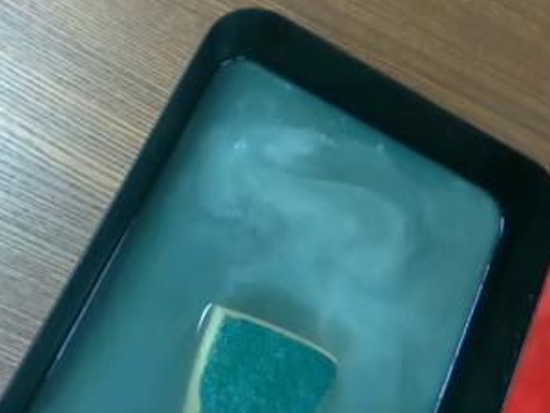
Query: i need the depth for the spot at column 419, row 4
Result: 32.7 cm
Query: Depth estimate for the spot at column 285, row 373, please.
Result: 25.0 cm
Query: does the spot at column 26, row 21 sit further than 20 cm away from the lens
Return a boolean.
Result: true
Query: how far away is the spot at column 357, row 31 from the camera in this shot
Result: 31.6 cm
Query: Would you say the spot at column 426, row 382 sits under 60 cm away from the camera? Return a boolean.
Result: true
